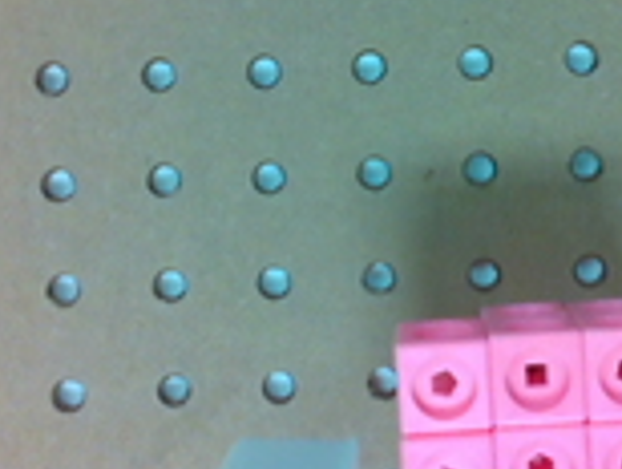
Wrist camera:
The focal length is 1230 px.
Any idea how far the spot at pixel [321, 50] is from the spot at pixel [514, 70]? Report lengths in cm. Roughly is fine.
5 centimeters.
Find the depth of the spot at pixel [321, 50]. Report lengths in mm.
287 millimeters.
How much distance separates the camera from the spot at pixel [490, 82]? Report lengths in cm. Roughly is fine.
28 centimeters.
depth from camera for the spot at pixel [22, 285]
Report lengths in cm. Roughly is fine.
30 centimeters.
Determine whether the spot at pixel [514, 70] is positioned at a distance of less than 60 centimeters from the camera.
Yes.
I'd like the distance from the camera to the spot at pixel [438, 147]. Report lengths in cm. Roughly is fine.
29 centimeters.
